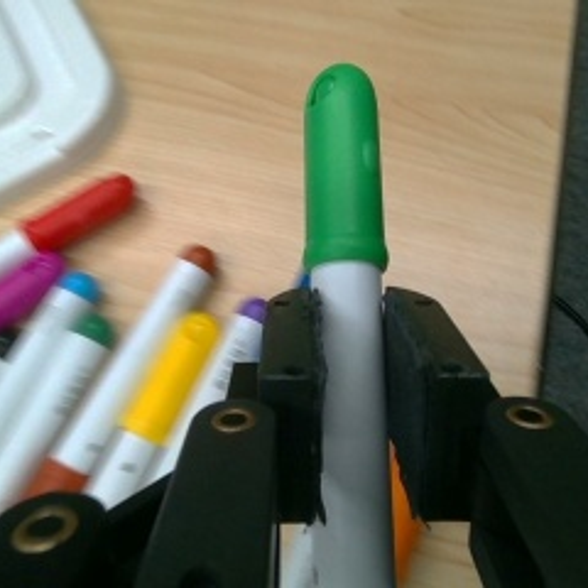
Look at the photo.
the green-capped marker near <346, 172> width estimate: 1.7 centimetres
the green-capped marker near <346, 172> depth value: 11.4 centimetres
